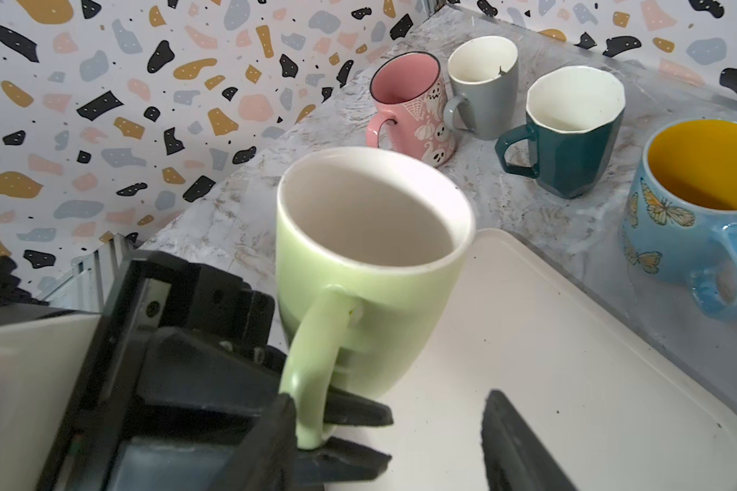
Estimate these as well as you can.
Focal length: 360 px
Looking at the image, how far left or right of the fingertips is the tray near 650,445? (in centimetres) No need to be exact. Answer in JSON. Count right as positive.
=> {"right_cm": 20}
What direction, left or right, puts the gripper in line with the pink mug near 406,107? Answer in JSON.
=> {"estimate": "right"}
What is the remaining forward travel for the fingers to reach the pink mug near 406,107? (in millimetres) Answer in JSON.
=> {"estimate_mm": 341}
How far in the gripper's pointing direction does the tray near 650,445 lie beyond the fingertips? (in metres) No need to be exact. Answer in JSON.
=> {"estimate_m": 0.10}
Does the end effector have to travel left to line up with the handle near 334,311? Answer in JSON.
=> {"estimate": true}
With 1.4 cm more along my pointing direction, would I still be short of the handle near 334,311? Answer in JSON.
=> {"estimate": true}
